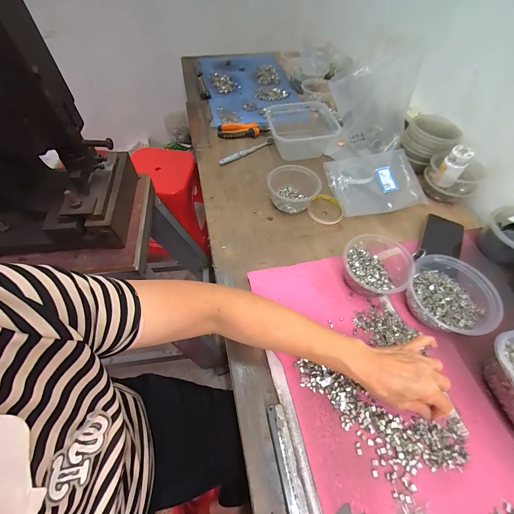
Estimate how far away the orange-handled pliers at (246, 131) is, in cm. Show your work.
Edge pixels: (217, 131), (269, 129)
Actual span across the view ≈ 15.0 cm
Span in the image = √((269 - 217)² + (131 - 129)²) = 52 px
Focal length ≈ 260 px
Depth = focal length · actual span / span in the image = 260 · 15.0 / 52 = 75.0 cm
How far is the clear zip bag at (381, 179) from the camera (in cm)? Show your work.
Edge pixels: (331, 191), (416, 176)
Actual span across the view ≈ 20.9 cm
Span in the image = √((416 - 331)² + (191 - 176)²) = 86 px
Depth = focal length · actual span / span in the image = 260 · 20.9 / 86 = 63.2 cm
